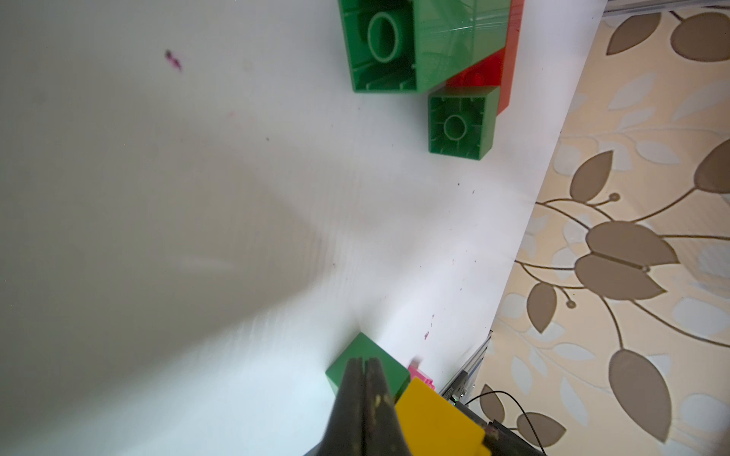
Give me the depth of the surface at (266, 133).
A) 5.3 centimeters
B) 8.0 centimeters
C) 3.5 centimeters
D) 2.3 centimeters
B
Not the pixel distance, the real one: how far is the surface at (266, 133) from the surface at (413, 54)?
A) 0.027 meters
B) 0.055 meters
B
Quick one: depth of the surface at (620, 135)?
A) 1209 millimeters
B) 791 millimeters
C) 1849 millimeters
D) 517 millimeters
D
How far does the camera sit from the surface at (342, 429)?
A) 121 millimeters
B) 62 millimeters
B
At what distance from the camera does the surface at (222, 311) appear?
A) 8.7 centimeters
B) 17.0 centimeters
A
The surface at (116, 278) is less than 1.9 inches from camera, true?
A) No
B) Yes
A
